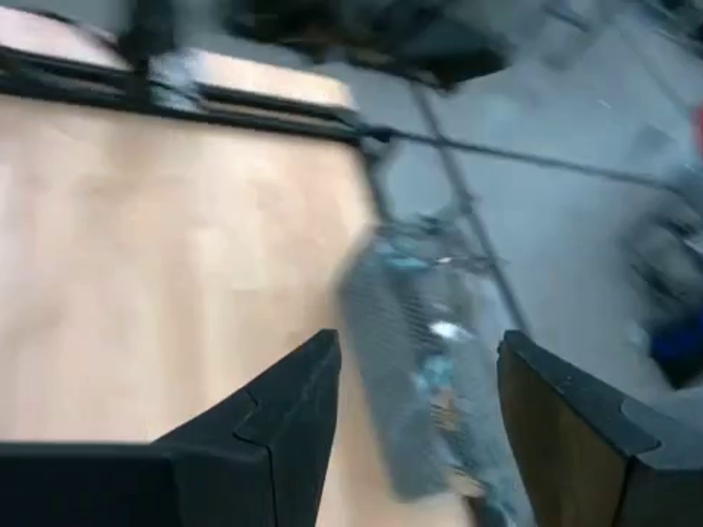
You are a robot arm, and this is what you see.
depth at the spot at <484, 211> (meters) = 2.4
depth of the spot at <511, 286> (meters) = 2.1
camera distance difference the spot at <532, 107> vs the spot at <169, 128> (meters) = 2.5
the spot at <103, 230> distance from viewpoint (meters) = 0.6
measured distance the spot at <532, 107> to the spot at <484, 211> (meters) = 1.3
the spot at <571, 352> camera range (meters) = 2.0
